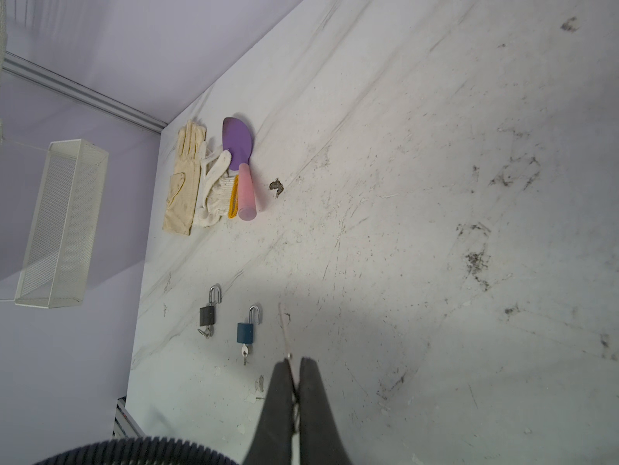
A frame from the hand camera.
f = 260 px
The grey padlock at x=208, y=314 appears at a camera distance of 42.4cm.
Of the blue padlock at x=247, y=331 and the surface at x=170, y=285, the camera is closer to the blue padlock at x=247, y=331.
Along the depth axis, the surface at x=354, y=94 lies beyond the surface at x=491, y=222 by 9.8cm.
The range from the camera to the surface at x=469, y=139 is 22.3cm.
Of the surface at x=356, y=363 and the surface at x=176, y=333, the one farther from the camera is the surface at x=176, y=333.
